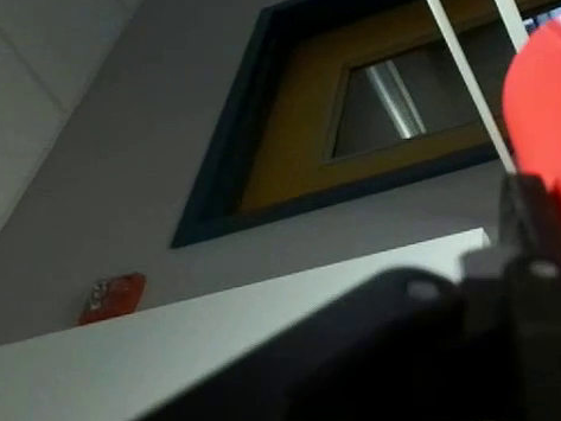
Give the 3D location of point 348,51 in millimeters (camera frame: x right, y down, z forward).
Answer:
(278, -649, 3505)

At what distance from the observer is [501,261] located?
137mm

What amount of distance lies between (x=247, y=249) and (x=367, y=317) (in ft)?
8.185

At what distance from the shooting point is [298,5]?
368.0 centimetres

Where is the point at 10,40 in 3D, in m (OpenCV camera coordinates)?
(-0.989, -0.633, 3.325)

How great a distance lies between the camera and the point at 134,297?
2.632 metres

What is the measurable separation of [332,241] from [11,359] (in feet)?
2.900

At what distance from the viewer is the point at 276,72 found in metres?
3.559

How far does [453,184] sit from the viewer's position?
2.458 meters

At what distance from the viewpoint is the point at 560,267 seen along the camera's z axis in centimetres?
12.4

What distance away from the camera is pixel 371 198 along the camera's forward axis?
2550mm

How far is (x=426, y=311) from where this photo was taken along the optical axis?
0.114 meters

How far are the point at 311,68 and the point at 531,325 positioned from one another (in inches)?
136.50

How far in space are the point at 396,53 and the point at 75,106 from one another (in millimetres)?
1316

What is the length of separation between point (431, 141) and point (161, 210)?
90.8cm

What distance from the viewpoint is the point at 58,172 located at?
3.314 metres

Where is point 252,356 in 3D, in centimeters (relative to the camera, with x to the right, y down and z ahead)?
(-0.3, 1.8, 10.8)

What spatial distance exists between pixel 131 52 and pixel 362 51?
1.039 meters
